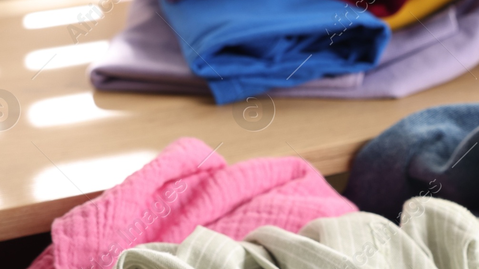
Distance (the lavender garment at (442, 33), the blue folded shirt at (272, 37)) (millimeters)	131
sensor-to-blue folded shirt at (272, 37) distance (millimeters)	1098
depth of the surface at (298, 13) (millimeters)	1101
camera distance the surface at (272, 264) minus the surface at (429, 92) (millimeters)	-267
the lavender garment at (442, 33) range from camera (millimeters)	1160
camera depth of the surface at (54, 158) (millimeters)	1013
